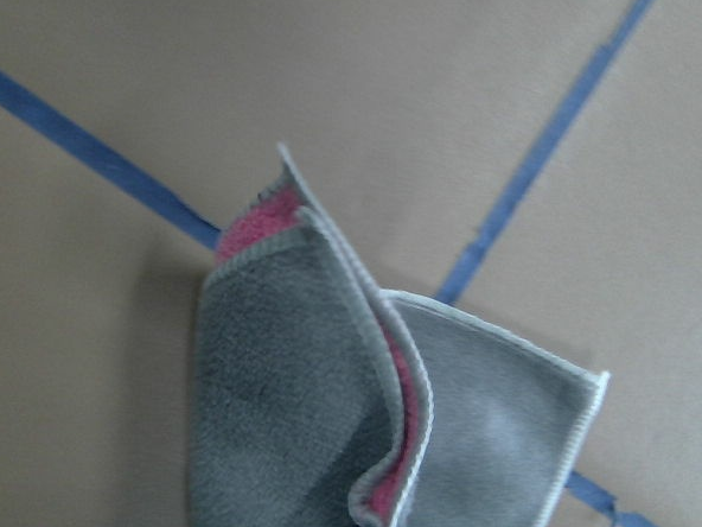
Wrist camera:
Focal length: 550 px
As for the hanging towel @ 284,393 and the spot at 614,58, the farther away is the spot at 614,58.
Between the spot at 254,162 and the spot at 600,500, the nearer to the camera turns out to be the spot at 254,162.
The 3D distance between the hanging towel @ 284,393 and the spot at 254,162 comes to 3.5 inches.
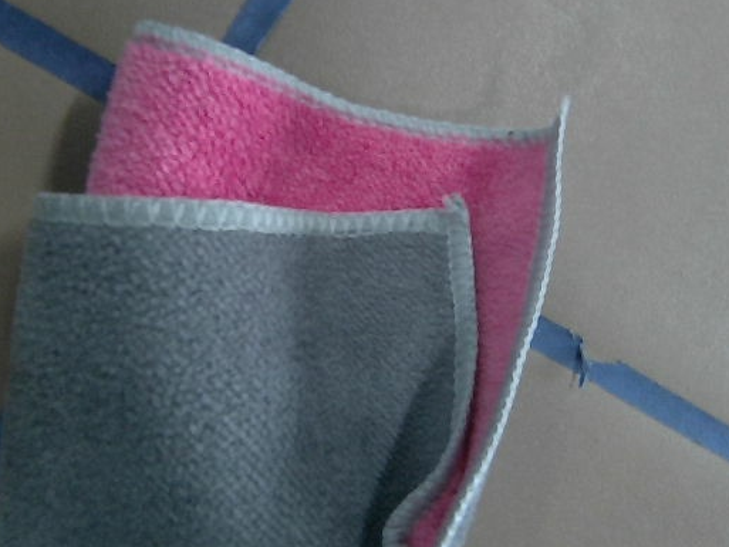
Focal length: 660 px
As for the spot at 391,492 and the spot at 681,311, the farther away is the spot at 681,311.
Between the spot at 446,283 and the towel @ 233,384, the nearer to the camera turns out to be the towel @ 233,384.
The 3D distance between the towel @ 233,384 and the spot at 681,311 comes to 5.5 inches.
